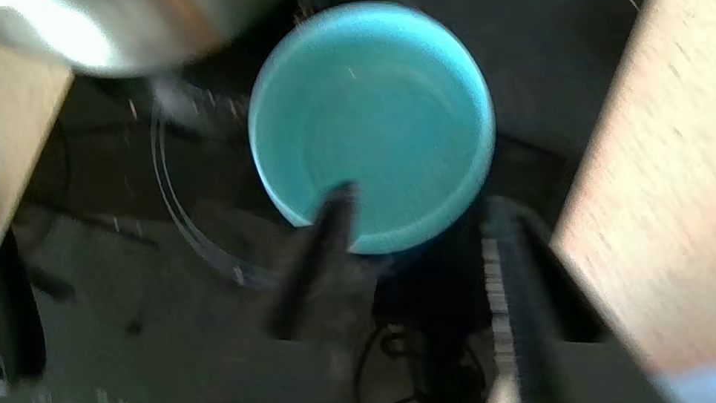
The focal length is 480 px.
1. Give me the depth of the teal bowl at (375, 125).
27.0 centimeters
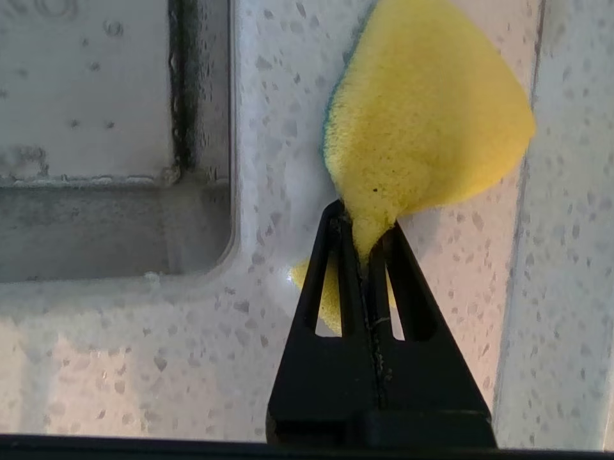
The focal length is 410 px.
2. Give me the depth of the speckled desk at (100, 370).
11.4 centimeters
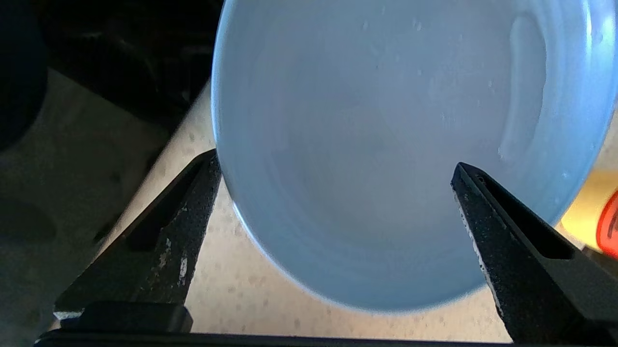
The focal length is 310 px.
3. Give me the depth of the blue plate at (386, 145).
15.1 centimeters
